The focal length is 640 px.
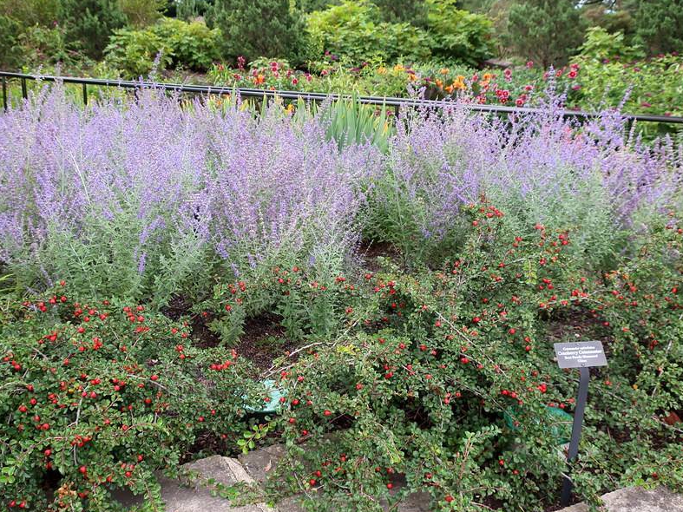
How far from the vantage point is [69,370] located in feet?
6.51

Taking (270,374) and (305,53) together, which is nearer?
(270,374)

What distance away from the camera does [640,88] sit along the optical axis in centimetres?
901

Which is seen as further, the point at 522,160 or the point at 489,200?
the point at 522,160

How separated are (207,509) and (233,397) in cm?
41

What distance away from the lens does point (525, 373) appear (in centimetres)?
211

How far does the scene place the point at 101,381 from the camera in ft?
6.30

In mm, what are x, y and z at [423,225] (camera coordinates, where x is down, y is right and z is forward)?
(-161, 427, 3387)

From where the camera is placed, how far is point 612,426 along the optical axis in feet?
7.65

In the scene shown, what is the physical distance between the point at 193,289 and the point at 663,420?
2005 mm

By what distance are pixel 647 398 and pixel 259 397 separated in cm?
131

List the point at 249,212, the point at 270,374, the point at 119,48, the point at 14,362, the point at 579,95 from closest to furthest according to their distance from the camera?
1. the point at 14,362
2. the point at 270,374
3. the point at 249,212
4. the point at 579,95
5. the point at 119,48

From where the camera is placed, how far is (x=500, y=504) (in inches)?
85.3

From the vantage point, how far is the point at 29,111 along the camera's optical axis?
13.0 feet

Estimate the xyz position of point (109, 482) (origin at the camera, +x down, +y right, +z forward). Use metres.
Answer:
(0.65, -0.67, 1.84)

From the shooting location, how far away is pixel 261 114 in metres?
4.74

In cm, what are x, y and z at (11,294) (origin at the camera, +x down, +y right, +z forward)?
(15, -131, 249)

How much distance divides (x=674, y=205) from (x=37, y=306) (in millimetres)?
3117

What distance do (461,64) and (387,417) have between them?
44.7 ft

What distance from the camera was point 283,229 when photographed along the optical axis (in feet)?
9.22

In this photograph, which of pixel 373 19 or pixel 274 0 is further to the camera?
pixel 373 19

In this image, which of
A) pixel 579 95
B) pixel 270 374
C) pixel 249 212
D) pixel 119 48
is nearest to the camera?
pixel 270 374

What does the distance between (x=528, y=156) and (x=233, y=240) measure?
1797 millimetres
